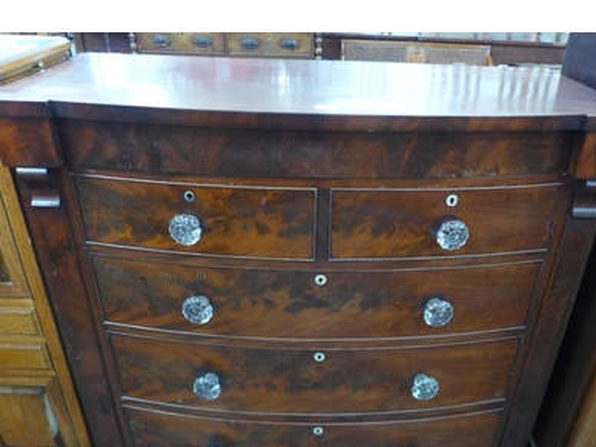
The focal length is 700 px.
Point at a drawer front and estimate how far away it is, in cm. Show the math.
Position in the image: (315, 300)
Edge pixels: (100, 294), (527, 303)
Size in the image = √((527 - 100)² + (303 - 294)²) = 427 px
Real size ≈ 87.1 cm
Distance from the camera = focal length · real size / size in the image = 700 · 87.1 / 427 = 142.8 cm
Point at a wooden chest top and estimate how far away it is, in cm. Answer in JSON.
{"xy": [314, 96], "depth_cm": 131.5}
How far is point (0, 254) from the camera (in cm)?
156.4
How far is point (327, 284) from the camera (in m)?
1.401
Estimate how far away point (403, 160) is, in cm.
127.9
